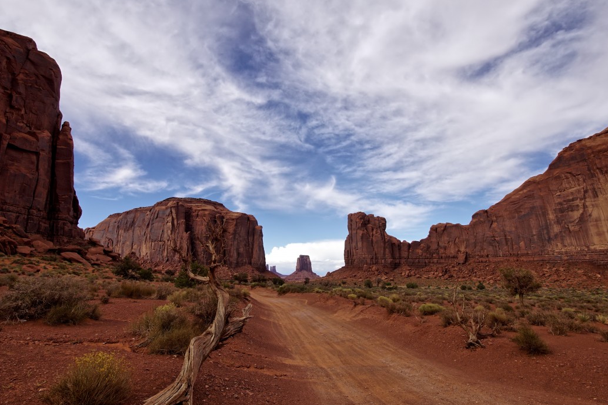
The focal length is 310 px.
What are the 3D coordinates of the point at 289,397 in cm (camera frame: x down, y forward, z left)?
(422, 684, 32)

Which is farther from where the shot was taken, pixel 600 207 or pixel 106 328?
pixel 600 207

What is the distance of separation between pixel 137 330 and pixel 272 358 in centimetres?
420

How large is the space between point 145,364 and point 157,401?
2097mm

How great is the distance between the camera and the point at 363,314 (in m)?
19.3

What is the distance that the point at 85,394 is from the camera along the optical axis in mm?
3904

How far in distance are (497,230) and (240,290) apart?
70.2 meters

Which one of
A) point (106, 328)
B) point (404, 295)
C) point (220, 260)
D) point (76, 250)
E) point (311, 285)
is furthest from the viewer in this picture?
point (311, 285)

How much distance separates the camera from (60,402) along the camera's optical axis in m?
3.83

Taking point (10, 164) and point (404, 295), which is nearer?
point (404, 295)

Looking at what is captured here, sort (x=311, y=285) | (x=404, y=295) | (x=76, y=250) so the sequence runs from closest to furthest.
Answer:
(x=404, y=295) < (x=76, y=250) < (x=311, y=285)

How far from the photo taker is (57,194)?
42235 millimetres

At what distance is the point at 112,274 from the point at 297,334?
77.0ft

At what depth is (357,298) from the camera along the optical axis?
2362cm

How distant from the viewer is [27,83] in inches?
1582

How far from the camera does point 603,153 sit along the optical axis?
5540cm

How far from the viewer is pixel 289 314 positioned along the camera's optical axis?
73.4 feet

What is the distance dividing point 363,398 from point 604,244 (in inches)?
2650

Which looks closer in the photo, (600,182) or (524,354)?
(524,354)

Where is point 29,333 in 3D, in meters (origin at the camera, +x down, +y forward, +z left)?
(3.09, 7.35, 6.49)

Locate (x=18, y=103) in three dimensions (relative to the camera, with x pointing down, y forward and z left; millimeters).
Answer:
(-12599, 38827, 36382)

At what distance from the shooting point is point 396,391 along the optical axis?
759 centimetres

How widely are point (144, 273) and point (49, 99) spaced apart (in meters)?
31.2
